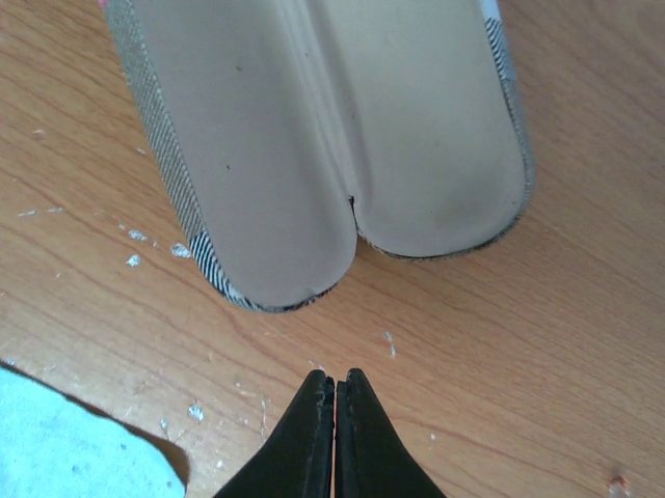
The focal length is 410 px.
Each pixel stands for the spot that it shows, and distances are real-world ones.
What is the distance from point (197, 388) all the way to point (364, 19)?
14.7 cm

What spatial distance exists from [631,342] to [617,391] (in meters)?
0.021

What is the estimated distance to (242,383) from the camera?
0.490ft

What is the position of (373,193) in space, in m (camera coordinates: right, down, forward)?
(0.015, -0.020, 0.149)

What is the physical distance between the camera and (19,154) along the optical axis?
137 mm

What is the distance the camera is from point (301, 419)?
67mm

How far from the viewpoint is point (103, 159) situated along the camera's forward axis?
14.0cm

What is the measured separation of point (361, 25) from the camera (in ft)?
0.480

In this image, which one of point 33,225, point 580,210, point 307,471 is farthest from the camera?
point 580,210

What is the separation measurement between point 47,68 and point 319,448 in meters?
0.152

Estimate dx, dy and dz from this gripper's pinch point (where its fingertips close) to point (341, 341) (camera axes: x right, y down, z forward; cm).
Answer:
(0.2, 0.3, 5.7)

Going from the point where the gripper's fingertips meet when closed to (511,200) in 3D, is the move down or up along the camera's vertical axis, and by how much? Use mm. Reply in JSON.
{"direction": "up", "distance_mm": 46}

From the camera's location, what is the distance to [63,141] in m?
0.139

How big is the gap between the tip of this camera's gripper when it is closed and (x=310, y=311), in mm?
56

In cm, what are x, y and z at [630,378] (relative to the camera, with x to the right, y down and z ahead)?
(12.3, 5.4, 16.5)

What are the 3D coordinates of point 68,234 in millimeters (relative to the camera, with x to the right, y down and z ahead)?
(-92, -4, 140)

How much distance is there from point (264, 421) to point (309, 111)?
0.378ft

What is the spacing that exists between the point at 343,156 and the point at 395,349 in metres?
0.075

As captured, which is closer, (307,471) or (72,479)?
(307,471)

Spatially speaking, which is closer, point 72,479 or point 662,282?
point 72,479

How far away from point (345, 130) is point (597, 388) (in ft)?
0.476

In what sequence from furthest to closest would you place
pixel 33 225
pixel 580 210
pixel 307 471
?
pixel 580 210 → pixel 33 225 → pixel 307 471

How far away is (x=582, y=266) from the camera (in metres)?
0.161

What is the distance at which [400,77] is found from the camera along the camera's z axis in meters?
0.147

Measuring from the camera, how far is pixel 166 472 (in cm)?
14.7

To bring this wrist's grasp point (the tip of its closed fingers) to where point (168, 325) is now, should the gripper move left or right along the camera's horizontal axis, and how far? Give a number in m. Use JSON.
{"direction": "left", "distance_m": 0.060}
